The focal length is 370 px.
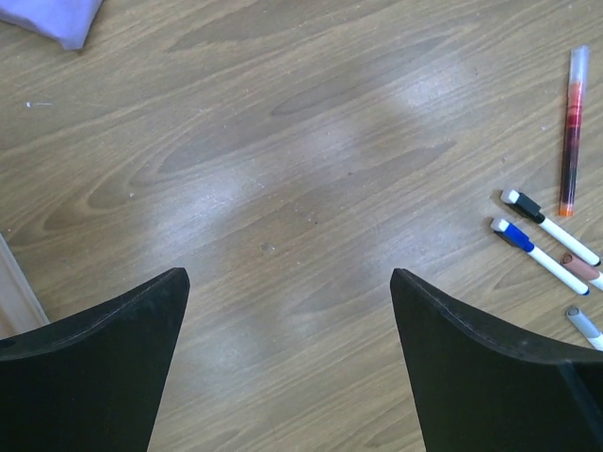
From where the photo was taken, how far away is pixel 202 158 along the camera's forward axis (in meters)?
0.279

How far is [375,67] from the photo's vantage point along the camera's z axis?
29.0 centimetres

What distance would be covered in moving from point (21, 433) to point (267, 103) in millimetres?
256

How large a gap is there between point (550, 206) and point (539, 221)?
0.080 feet

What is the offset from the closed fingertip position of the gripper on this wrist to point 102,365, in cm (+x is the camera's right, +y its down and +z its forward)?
(-4.2, 1.4, -6.1)

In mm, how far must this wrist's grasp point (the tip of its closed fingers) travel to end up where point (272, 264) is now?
144

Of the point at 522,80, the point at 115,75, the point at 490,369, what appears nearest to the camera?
the point at 490,369

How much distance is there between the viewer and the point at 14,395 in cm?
6.2

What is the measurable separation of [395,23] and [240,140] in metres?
0.154

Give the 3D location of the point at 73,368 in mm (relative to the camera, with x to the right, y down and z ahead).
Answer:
(-49, 29, 77)

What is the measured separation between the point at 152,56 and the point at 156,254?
0.147m

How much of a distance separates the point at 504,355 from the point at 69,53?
32.1cm

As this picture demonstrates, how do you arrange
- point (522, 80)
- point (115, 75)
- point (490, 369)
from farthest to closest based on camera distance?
1. point (522, 80)
2. point (115, 75)
3. point (490, 369)

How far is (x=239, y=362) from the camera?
0.295 metres

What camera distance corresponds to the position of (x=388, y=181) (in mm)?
299

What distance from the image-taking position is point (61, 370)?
0.240 ft

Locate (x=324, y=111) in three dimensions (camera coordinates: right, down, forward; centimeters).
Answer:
(1.6, -9.3, 28.8)

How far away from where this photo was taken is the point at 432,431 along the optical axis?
10.4 cm

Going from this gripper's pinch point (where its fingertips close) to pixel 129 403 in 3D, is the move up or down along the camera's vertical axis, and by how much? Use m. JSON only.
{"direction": "down", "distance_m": 0.029}

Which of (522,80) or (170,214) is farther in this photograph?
(522,80)

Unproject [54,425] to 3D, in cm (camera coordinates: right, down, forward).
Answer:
(-4.9, 3.8, 7.1)

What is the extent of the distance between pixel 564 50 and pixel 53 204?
429mm

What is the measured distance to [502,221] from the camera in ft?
0.994

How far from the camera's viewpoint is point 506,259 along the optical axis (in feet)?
1.041

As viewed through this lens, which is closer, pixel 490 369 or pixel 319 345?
pixel 490 369

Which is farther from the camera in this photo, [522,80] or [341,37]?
[522,80]

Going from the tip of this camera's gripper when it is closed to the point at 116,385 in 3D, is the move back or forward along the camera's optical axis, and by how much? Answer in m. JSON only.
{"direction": "back", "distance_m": 0.055}
